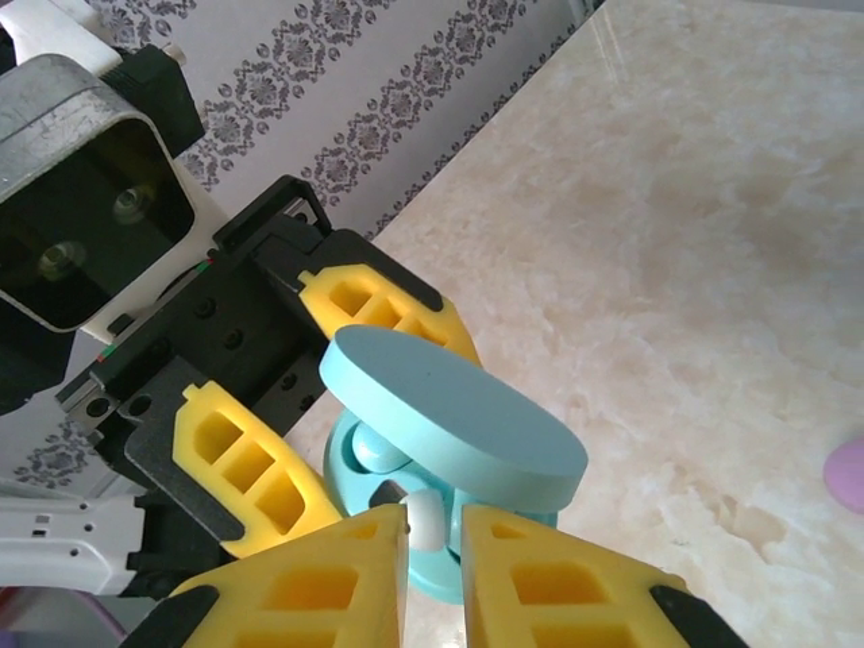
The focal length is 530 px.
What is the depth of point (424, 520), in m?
0.11
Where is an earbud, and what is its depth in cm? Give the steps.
Position in the image: (427, 536)
Edge pixels: (419, 490), (432, 550)
Apparent size = √((432 − 419)² + (550 − 490)²) = 61 px
Actual size ≈ 1.3 cm
Distance = focal length × actual size / apparent size = 530 × 1.3 / 61 = 11.3 cm
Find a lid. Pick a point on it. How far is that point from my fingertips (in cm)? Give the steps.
Where the fingertips would meet: at (435, 530), depth ≈ 9.3 cm
Lid: at (466, 425), depth ≈ 9.4 cm
Forward = object depth − fingertip depth = 9.4 − 9.3 = 0.1 cm
Right of the fingertips ≈ 0.5 cm
Down from the fingertips ≈ -1.8 cm
Distance = √(forward² + right² + down²) = √(0.1² + 0.5² + (-1.8)²) = 1.9 cm
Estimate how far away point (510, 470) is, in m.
0.09
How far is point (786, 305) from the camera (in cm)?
39.5
